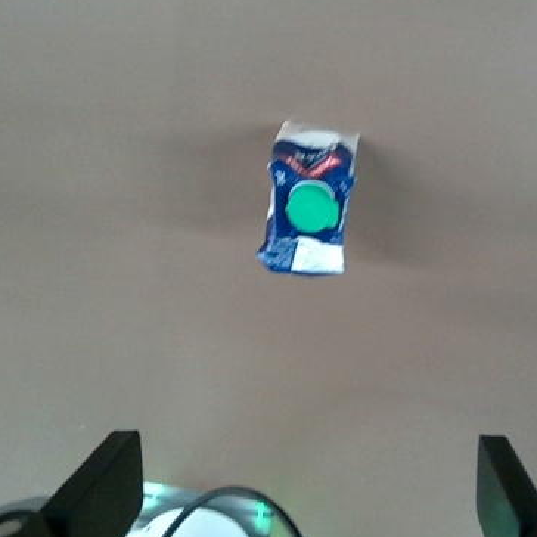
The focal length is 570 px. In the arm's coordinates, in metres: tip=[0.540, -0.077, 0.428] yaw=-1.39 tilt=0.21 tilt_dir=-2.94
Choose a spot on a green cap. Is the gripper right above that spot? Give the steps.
Green cap: at (312, 210)
Going straight down, the gripper lands at: (331, 220)
Offset right in the picture ~ -0.014 m
Offset up in the picture ~ 0.007 m
Picture right, in the arm's axes = (cos(yaw), sin(yaw)) = (cos(-1.39), sin(-1.39)) = (0.180, -0.984)
Picture up, in the arm's axes = (-sin(yaw), cos(yaw)) = (0.984, 0.180)
Move = offset right * picture right + offset up * picture up = -0.014 * (0.180, -0.984) + 0.007 * (0.984, 0.180) = (0.004, 0.015) m
New position = tip + move = (0.540, -0.077) + (0.004, 0.015) = (0.544, -0.062) m
Distance to move = sqrt(0.004**2 + 0.015**2) = 0.016 m
Lined up (within 0.02 m)? 0.016 < 0.02, so yes
